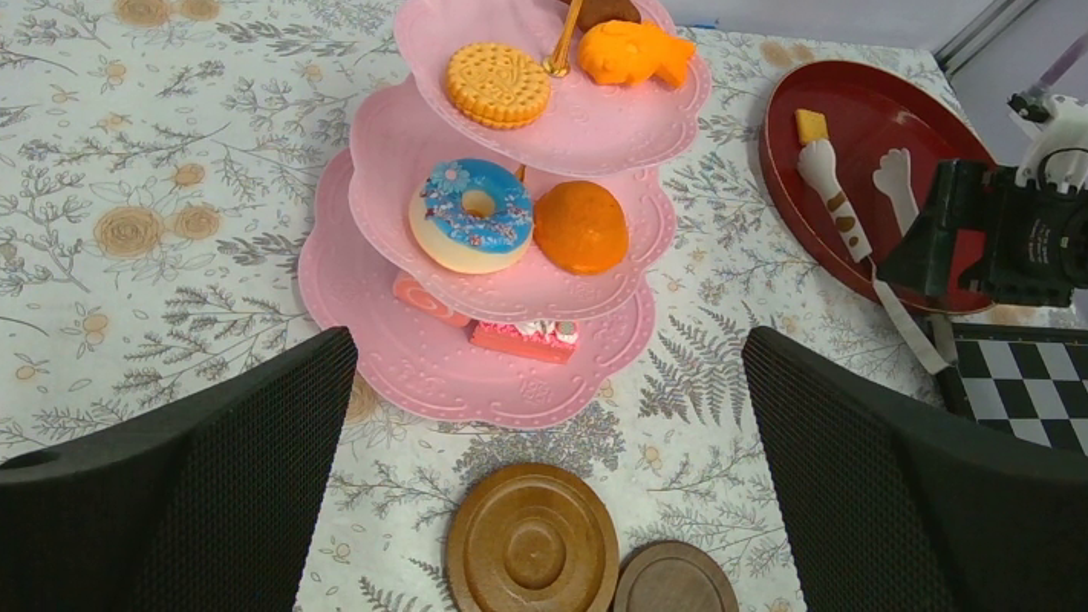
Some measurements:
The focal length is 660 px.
Direction in the image for moving the blue-iced doughnut to the brown star cookie? Answer up or down. Return JSON. Answer: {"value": "up"}
I need the image direction: is the orange fish up or down from the blue-iced doughnut in this shot? Return JSON. Answer: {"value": "up"}
Is the orange fish narrow enough to grasp if the fingers open to 20 millimetres? Return JSON. Answer: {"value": false}
Relative to the orange bun at (x=583, y=237), where is the brown star cookie at (x=605, y=6) along the camera's left/right, up/down and forward/back axes? Report lengths in millimeters. Positive means right and up and forward. Return JSON. Answer: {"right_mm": 10, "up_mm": 118, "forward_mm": -44}
Is the blue-iced doughnut under 30 millimetres wide? Return JSON. Answer: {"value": false}
